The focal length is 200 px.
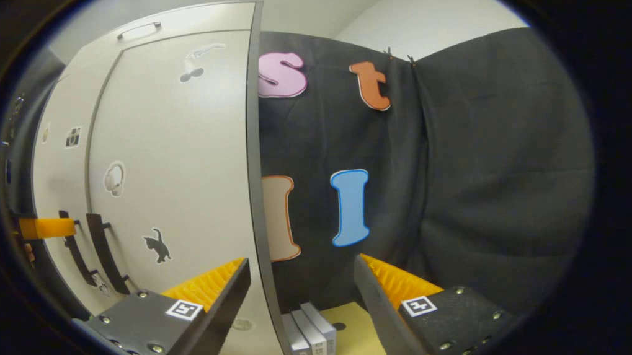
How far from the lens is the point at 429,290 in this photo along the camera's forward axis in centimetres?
8.3

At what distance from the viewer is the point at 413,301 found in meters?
0.07

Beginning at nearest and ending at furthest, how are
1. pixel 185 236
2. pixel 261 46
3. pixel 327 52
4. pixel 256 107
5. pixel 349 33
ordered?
pixel 185 236 → pixel 256 107 → pixel 261 46 → pixel 327 52 → pixel 349 33

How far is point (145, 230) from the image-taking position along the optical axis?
16.9 centimetres

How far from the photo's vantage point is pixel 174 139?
0.19 m

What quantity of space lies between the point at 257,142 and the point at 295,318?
43.0 centimetres

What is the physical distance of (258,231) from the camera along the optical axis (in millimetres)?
223

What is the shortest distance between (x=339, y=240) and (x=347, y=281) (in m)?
0.21

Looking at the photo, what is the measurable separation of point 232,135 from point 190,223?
0.432ft

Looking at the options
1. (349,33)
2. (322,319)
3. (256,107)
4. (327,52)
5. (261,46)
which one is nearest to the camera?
(256,107)

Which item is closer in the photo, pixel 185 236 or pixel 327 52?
pixel 185 236

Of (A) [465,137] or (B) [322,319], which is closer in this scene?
(B) [322,319]

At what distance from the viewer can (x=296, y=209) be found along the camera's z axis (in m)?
0.58

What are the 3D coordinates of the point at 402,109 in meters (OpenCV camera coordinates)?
(0.376, -0.327, 0.745)

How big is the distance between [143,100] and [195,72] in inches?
3.42

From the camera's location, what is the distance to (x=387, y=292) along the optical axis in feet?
0.30

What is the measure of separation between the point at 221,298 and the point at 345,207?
22.57 inches

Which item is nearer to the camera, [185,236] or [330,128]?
[185,236]

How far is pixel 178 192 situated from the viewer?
0.19m

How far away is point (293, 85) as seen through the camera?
0.60 metres

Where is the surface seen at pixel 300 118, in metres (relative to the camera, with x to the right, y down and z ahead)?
(-0.047, -0.212, 0.600)

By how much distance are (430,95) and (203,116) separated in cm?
96.8

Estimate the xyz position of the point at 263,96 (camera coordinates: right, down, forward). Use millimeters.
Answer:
(-159, -290, 558)
